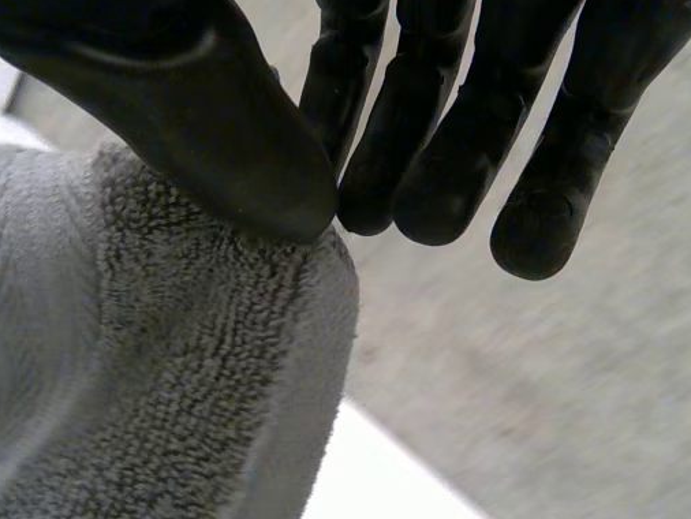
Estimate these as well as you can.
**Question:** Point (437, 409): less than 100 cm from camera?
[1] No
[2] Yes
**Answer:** 2

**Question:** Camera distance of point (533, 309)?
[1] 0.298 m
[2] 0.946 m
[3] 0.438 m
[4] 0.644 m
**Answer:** 4

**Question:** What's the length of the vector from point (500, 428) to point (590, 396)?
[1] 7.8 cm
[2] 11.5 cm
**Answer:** 2

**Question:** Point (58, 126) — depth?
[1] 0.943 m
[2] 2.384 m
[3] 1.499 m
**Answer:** 1

